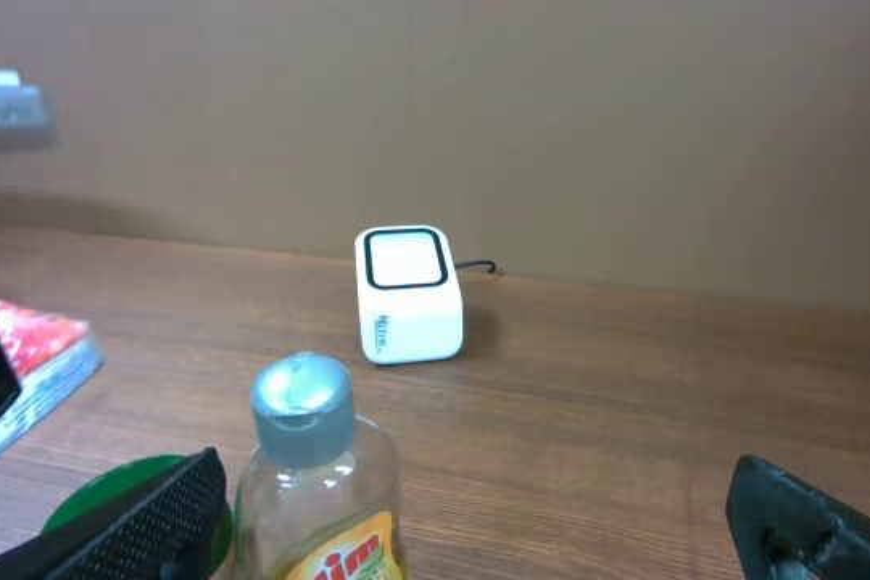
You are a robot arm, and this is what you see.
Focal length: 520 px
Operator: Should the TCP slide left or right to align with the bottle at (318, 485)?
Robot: left
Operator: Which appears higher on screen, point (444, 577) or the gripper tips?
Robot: the gripper tips
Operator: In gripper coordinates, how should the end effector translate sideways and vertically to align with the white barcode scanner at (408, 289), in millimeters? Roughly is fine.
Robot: left 63, down 122
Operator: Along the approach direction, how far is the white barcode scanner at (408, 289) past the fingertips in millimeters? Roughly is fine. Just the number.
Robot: 350
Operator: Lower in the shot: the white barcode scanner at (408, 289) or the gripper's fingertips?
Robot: the gripper's fingertips
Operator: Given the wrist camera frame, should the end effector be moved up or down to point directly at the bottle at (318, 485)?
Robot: down
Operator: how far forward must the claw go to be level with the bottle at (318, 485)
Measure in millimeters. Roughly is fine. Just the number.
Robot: 55
